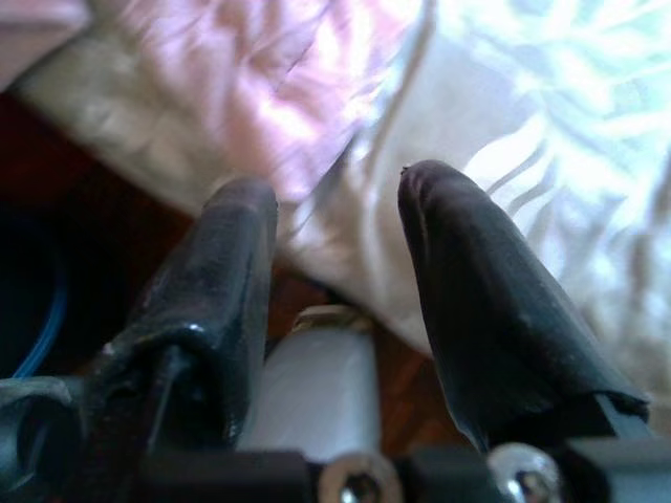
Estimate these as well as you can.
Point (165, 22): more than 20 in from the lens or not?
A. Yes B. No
B
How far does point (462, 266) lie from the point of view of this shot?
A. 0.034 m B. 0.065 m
B
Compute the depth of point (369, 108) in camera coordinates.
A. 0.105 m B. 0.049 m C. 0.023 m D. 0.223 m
D
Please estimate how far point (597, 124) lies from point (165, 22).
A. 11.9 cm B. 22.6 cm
B
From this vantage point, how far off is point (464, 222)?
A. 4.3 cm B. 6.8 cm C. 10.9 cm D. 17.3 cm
B
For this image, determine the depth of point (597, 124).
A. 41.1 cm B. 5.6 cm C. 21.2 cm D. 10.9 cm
C
